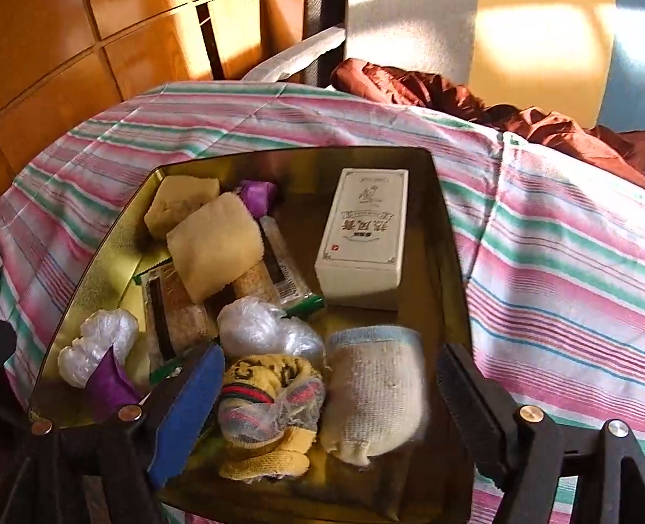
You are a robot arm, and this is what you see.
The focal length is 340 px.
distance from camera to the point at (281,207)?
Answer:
Approximately 31.2 cm
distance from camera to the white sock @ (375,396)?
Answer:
Approximately 15.1 cm
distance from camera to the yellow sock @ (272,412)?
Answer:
Approximately 13.7 cm
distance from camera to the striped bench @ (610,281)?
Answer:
Approximately 21.7 cm
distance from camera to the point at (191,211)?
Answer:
Approximately 28.9 cm
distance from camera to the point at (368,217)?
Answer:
Approximately 22.1 cm
